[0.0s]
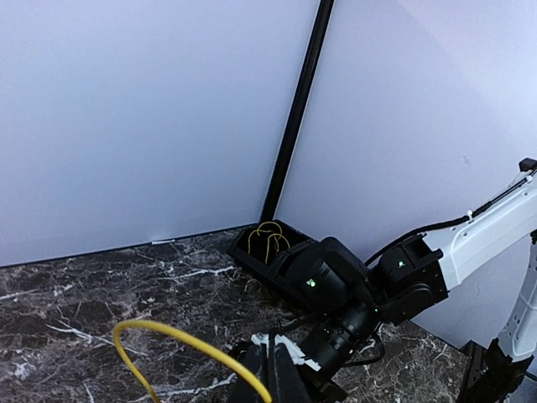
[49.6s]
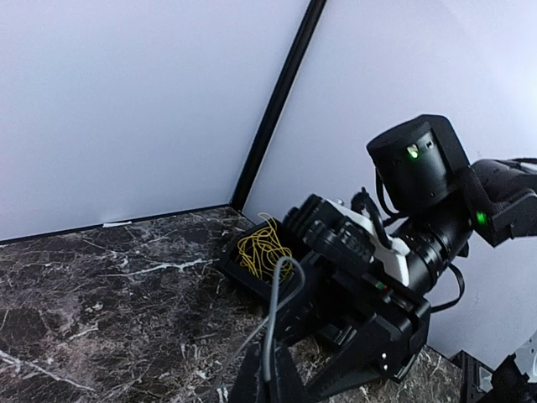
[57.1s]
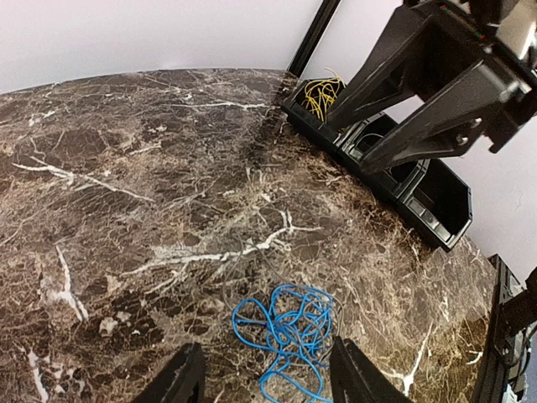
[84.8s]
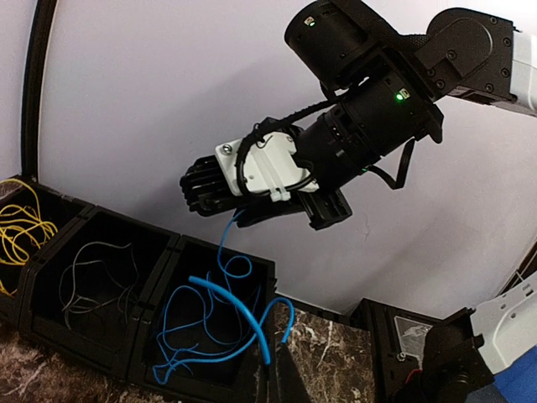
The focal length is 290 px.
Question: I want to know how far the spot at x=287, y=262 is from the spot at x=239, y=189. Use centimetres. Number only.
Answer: 30.3

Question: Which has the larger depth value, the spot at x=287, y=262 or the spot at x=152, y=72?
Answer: spot at x=287, y=262

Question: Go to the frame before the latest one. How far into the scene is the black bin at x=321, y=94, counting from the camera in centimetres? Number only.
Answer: 48.6

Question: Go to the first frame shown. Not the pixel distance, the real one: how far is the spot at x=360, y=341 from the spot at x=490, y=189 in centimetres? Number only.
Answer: 49.5

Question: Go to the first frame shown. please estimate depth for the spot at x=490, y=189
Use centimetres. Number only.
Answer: 50.6

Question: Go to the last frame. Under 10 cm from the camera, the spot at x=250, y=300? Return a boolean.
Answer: False

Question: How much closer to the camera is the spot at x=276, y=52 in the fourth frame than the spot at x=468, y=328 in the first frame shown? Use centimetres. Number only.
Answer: 20.0

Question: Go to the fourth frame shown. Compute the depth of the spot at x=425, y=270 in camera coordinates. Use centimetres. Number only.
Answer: 42.9

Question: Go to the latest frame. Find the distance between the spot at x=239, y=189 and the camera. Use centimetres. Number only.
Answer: 18.3

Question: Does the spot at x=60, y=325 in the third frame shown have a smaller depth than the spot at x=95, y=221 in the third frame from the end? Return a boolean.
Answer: True

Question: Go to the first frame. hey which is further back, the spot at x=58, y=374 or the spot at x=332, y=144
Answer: spot at x=332, y=144

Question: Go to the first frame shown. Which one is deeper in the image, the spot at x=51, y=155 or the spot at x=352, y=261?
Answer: spot at x=51, y=155

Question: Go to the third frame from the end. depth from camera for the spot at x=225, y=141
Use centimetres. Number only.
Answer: 68.4

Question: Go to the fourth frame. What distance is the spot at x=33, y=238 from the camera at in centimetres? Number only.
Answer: 27.5

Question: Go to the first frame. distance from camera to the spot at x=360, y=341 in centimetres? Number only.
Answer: 28.7

